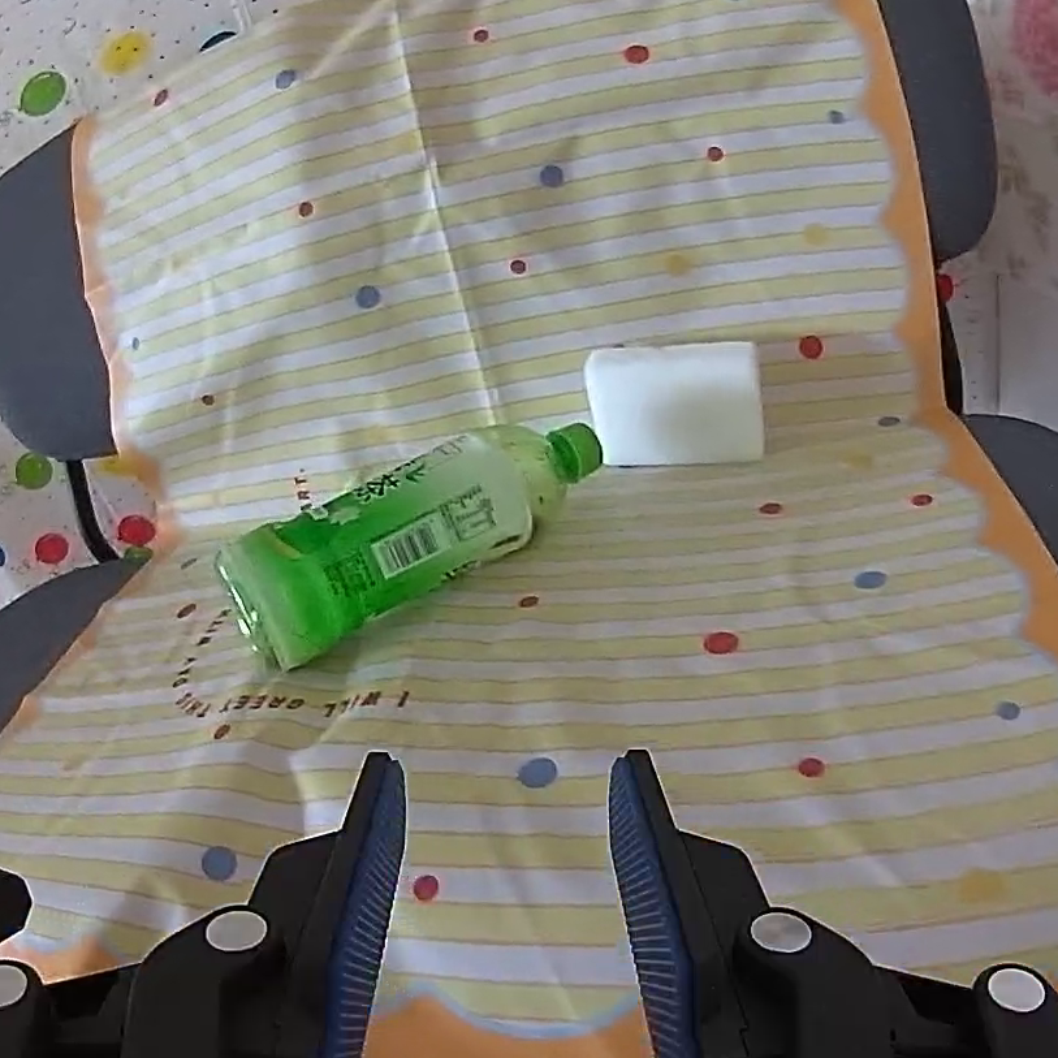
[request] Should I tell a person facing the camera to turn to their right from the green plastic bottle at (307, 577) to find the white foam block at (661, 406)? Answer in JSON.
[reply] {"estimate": "no"}
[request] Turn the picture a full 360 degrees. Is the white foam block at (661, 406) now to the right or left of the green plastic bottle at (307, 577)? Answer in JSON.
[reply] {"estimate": "right"}
